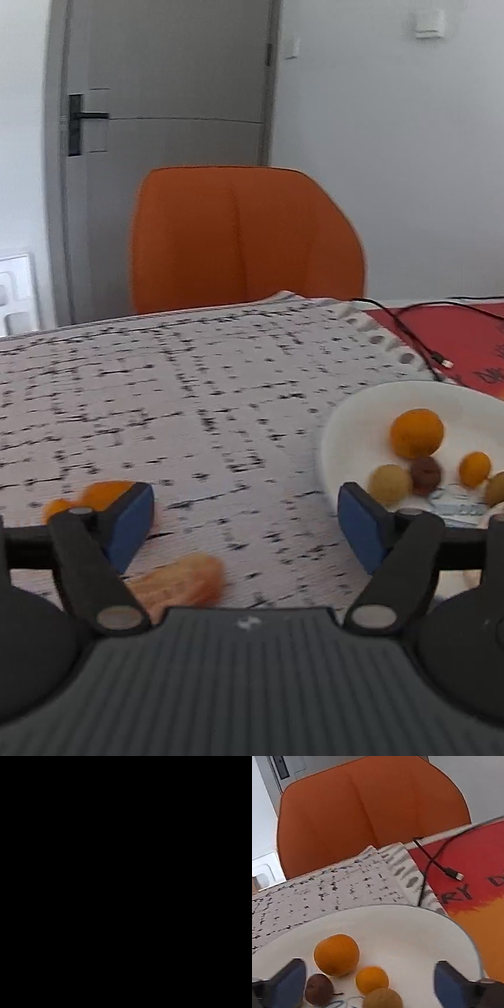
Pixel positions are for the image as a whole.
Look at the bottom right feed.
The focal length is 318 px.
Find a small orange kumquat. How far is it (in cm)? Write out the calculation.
Position in the image: (371, 979)
Edges: (356, 984), (386, 974)
Apparent size = sqrt((386 - 356)**2 + (984 - 974)**2) = 32 px
Real size ~ 2.4 cm
Depth = focal length * real size / apparent size = 318 * 2.4 / 32 = 23.8 cm
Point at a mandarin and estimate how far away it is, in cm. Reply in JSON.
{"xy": [337, 953], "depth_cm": 24.4}
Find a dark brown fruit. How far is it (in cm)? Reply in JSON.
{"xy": [319, 988], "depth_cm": 23.3}
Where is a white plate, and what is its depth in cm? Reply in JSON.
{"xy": [415, 924], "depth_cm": 25.5}
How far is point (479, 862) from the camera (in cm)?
39.8
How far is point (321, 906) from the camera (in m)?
0.41
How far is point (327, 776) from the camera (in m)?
0.78
